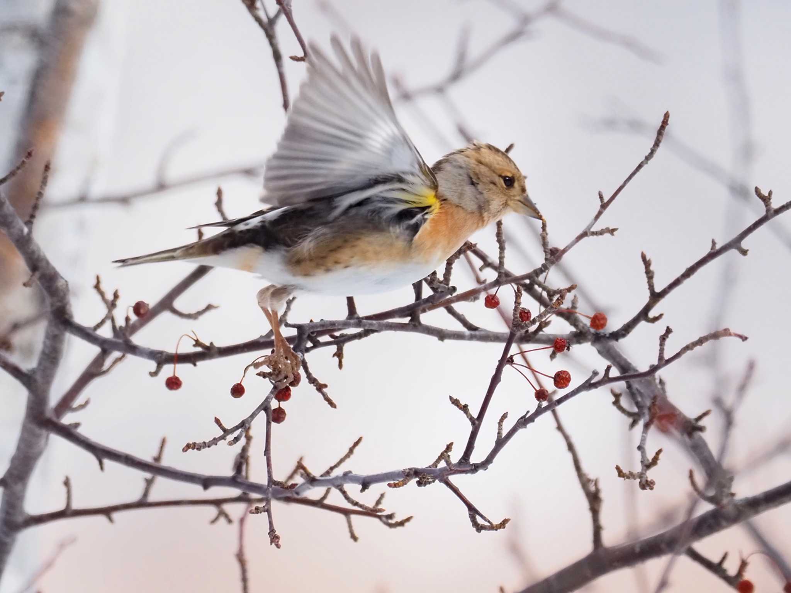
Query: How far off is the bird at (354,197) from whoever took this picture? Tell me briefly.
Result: I'd say 368 mm.
